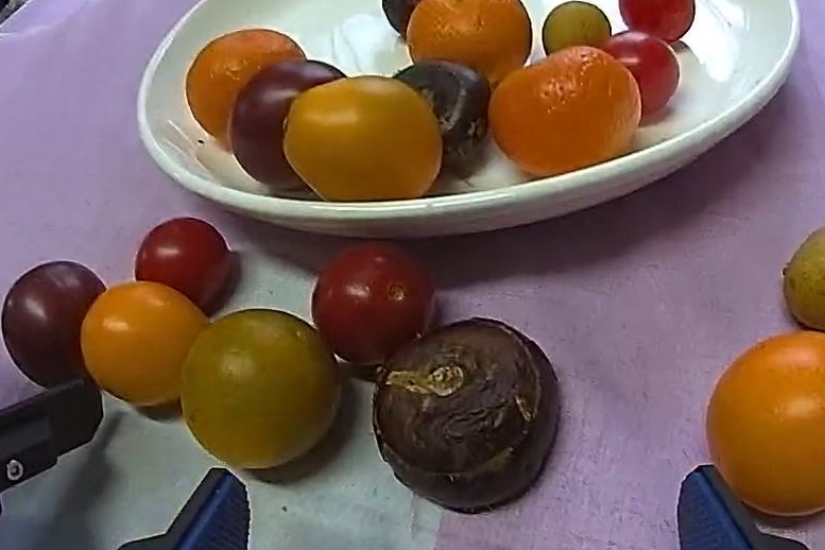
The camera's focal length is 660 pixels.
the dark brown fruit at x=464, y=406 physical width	4.1 cm
